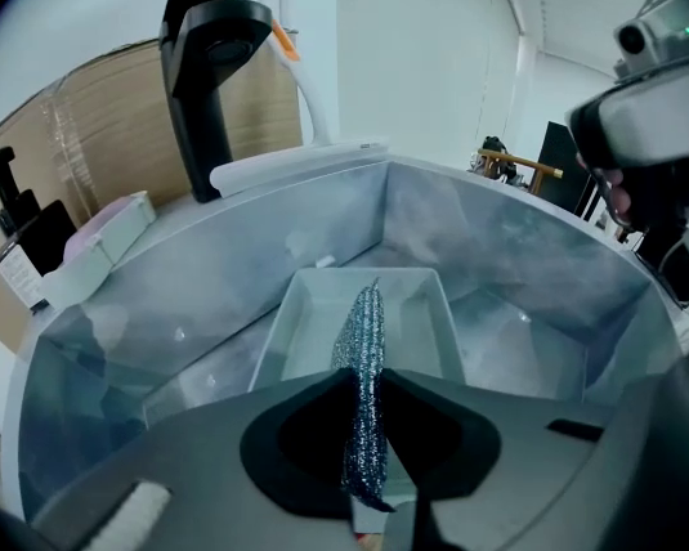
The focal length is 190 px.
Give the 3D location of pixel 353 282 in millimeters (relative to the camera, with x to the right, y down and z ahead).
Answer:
(10, 8, 220)

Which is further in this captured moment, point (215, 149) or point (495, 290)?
point (495, 290)

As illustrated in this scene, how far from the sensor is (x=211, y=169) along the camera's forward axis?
0.14 meters

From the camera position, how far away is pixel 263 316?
222 mm

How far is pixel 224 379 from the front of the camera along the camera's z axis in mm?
169

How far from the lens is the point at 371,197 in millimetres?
248

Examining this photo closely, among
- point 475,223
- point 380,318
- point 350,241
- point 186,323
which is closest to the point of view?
point 380,318

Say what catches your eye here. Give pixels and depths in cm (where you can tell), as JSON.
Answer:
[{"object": "soap pump bottle", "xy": [22, 237]}, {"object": "faucet", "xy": [210, 70]}, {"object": "scrubber", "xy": [365, 373], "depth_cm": 10.0}, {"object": "pan", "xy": [308, 322], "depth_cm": 21.3}]

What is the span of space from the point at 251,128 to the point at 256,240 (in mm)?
177

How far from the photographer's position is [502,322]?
182 millimetres

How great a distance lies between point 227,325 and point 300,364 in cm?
9.0

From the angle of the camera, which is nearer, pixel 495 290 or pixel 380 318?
pixel 380 318

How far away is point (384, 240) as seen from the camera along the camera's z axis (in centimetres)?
31.7

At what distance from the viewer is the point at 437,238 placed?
241 mm

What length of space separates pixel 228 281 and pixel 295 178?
11.8 centimetres

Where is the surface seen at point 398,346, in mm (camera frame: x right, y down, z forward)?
(52, 71, 179)

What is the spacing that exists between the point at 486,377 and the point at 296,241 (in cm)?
23.6

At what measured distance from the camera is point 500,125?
67.59 inches
